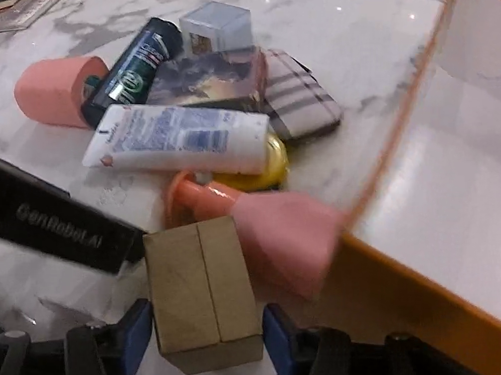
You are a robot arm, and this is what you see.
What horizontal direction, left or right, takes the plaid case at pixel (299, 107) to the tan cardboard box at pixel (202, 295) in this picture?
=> Left.
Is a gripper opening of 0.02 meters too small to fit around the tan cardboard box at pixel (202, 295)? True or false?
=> True.
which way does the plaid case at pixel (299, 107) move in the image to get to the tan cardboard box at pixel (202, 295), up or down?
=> Down.
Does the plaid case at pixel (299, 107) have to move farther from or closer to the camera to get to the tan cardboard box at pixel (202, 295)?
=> Closer.
